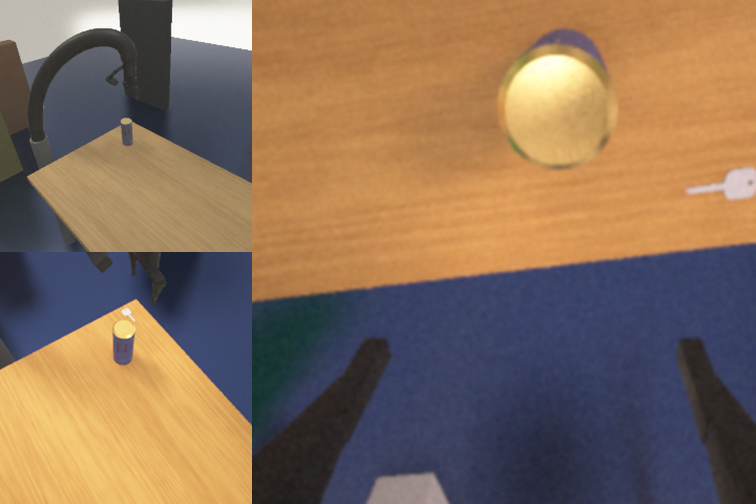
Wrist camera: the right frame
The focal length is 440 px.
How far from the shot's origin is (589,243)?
366 mm

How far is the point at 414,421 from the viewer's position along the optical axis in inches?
72.27

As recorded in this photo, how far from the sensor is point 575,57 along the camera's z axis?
0.589 feet

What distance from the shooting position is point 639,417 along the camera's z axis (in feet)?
5.424

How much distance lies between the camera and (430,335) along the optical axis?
1594 millimetres

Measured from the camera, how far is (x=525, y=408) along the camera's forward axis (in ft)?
5.627

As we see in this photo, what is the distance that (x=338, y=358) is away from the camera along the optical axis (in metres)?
1.712

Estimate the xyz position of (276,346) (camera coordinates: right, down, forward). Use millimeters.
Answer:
(-805, 359, 1722)

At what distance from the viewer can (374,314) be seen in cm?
158.3

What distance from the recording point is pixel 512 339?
1.551 m
